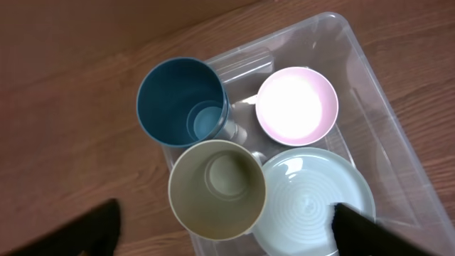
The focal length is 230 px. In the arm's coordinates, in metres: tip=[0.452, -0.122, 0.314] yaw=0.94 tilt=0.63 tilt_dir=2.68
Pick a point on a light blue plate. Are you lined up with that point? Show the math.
Light blue plate: at (313, 180)
Where the gripper would land if lowered straight down: (250, 177)
Gap right in the image ~ 0.105 m
Gap up in the image ~ -0.003 m
Image right, in the arm's axes = (cos(yaw), sin(yaw)) = (cos(0.94), sin(0.94)) = (0.590, 0.808)
Image up, in the arm's axes = (-sin(yaw), cos(yaw)) = (-0.808, 0.590)
Move = gap right * image right + gap up * image up = 0.105 * (0.590, 0.808) + (-0.003) * (-0.808, 0.590) = (0.064, 0.083) m
New position = tip + move = (0.452, -0.122) + (0.064, 0.083) = (0.516, -0.039) m
Length of the move = sqrt(0.064**2 + 0.083**2) = 0.105 m
Lined up (within 0.02 m)? 0.105 >= 0.02, so no
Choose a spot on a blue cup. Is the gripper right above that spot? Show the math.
Blue cup: at (182, 103)
Where the gripper would land if lowered straight down: (250, 177)
Gap right in the image ~ -0.091 m
Gap up in the image ~ 0.107 m
Image right, in the arm's axes = (cos(yaw), sin(yaw)) = (cos(0.94), sin(0.94)) = (0.590, 0.808)
Image up, in the arm's axes = (-sin(yaw), cos(yaw)) = (-0.808, 0.590)
Move = gap right * image right + gap up * image up = -0.091 * (0.590, 0.808) + 0.107 * (-0.808, 0.590) = (-0.140, -0.010) m
New position = tip + move = (0.452, -0.122) + (-0.140, -0.010) = (0.312, -0.132) m
Length of the move = sqrt((-0.140)**2 + (-0.010)**2) = 0.140 m
Lined up (within 0.02 m)? 0.140 >= 0.02, so no
